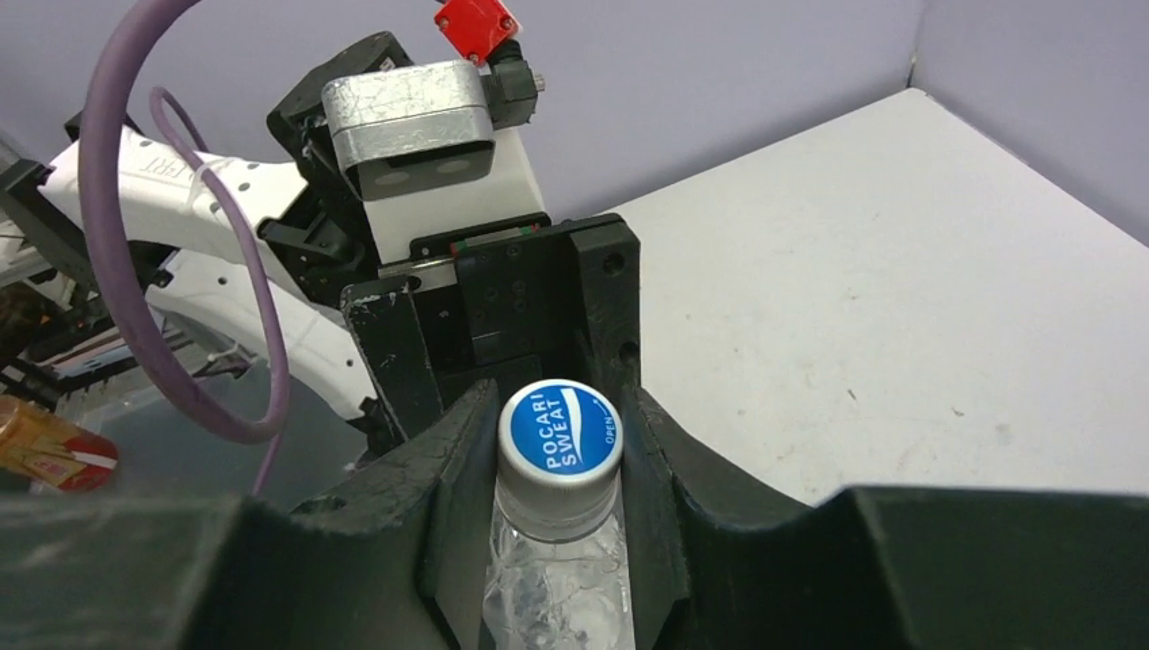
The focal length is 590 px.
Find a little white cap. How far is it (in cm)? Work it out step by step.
Position in the image: (560, 425)
Opposite edges: (556, 541), (563, 380)
Apparent size = sqrt((563 - 556)^2 + (541 - 380)^2) = 161 px
Actual size: about 3.9 cm
Depth = focal length * actual size / apparent size = 590 * 3.9 / 161 = 14.3 cm
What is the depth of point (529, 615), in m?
0.165
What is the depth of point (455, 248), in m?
0.197
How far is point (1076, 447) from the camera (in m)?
0.509
